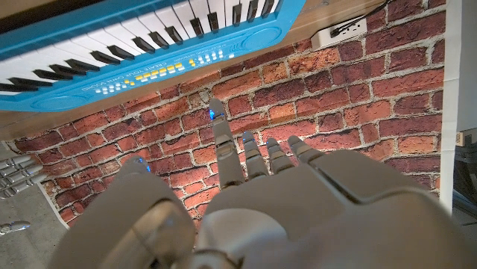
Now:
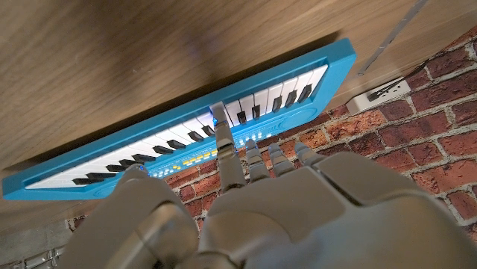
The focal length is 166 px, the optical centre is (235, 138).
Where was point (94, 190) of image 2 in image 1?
[29, 100]
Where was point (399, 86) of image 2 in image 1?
[359, 25]
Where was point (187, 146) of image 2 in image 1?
[136, 56]
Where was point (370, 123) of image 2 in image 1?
[326, 61]
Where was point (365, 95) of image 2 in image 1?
[329, 30]
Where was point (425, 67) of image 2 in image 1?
[386, 8]
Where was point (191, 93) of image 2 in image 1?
out of view
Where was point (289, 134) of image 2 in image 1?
[254, 65]
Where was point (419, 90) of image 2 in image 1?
[374, 32]
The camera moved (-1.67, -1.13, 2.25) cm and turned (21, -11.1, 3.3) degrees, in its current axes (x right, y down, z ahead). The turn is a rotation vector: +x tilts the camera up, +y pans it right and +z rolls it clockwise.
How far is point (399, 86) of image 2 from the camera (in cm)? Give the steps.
Same point in image 1: (359, 25)
Lens distortion: small, but non-square pixels can throw off triangulation
Estimated depth ≈ 46.5 cm
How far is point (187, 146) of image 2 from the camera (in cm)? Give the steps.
Same point in image 1: (136, 56)
Lens distortion: small, but non-square pixels can throw off triangulation
Estimated depth ≈ 24.3 cm
